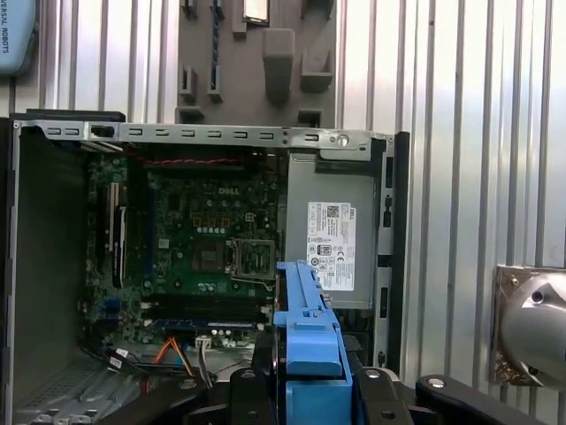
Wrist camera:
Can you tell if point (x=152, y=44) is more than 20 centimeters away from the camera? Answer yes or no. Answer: Yes.
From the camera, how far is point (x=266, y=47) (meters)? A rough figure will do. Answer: 0.32 meters.
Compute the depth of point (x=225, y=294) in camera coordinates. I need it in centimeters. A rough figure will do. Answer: 45 centimeters.
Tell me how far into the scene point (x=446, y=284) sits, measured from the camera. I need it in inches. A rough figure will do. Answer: 19 inches.
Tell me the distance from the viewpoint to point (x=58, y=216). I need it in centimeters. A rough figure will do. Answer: 38 centimeters.
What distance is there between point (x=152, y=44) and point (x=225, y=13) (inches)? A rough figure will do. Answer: 4 inches.
